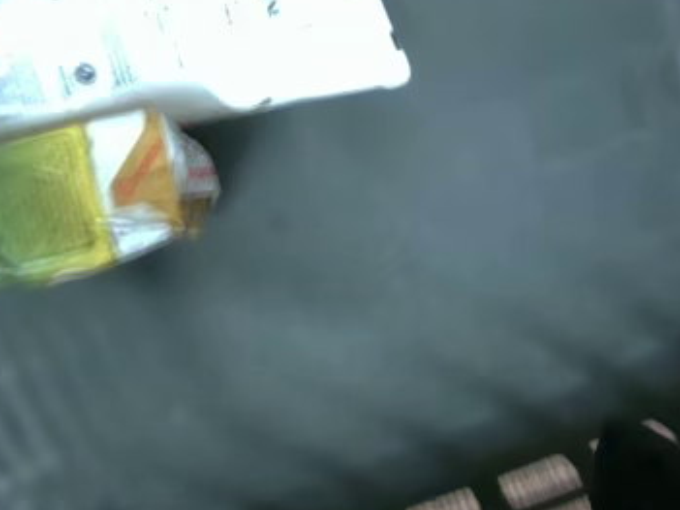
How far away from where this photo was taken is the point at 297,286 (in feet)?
0.83

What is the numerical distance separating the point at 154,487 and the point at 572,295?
0.19 meters

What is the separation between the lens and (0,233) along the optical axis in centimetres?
17.1

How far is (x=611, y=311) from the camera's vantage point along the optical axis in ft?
0.90

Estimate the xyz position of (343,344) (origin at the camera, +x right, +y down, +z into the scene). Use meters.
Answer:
(0.001, 0.036, 0.260)

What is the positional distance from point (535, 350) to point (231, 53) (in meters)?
0.17

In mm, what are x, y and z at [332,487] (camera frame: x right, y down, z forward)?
(-4, 97, 268)

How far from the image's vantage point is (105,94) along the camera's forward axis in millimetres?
183

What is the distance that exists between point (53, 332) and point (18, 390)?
2.9cm

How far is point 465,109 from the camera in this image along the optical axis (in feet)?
0.83

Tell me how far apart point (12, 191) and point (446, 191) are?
161 millimetres

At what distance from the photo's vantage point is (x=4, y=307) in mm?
237

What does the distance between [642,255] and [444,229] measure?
0.08 m

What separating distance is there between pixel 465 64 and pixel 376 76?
0.06m

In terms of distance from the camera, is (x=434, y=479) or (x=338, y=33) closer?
(x=338, y=33)

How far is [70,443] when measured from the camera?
0.816ft

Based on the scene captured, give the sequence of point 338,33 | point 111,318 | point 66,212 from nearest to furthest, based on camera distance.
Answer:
point 66,212, point 338,33, point 111,318

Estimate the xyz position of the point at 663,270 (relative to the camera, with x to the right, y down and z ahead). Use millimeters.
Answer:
(129, 6, 274)

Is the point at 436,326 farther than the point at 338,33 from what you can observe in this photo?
Yes

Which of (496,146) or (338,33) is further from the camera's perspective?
(496,146)

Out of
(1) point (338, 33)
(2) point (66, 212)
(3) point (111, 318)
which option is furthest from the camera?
(3) point (111, 318)

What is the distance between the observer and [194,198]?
19.6cm

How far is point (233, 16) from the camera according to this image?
187 millimetres
